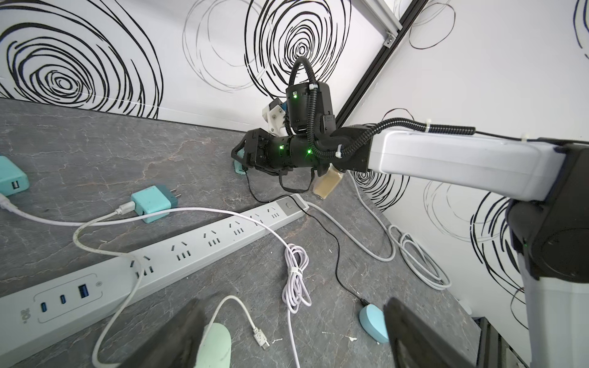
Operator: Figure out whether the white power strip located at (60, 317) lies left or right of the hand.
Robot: left
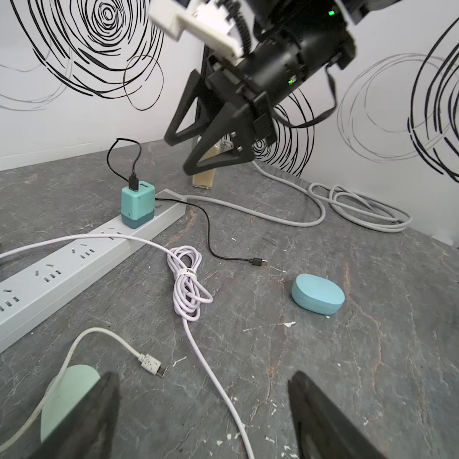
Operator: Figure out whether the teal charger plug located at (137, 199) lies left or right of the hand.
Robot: left
